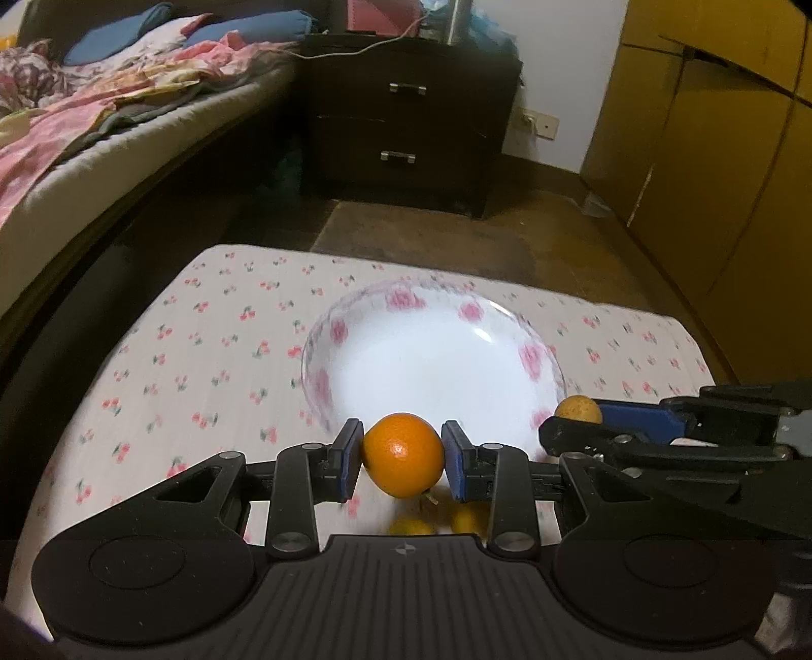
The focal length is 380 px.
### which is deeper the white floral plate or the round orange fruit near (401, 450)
The white floral plate is farther.

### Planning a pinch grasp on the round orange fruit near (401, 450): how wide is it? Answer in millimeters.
Something like 30 millimeters.

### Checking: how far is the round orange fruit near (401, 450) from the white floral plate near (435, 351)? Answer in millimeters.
Around 174 millimeters.

